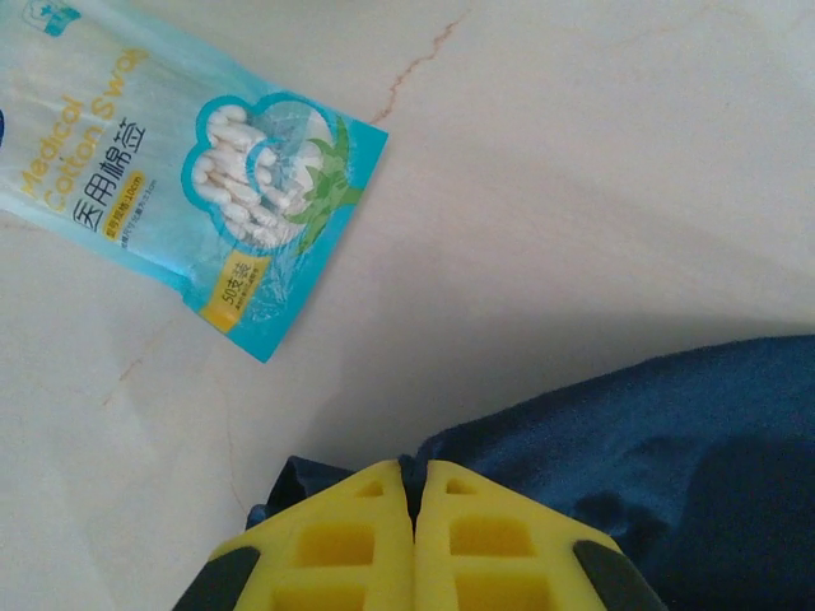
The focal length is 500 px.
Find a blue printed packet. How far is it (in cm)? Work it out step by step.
Location: (196, 172)
Edges: (103, 253), (207, 46)
Size in the image = √((207 − 103)² + (253 − 46)²) = 232 px
Real size ≈ 8.4 cm
Distance from the camera = focal length × real size / size in the image = 500 × 8.4 / 232 = 18.1 cm
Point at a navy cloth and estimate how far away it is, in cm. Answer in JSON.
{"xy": [680, 452], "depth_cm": 17.8}
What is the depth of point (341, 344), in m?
0.196
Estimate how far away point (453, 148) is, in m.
0.191
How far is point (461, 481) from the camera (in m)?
0.082
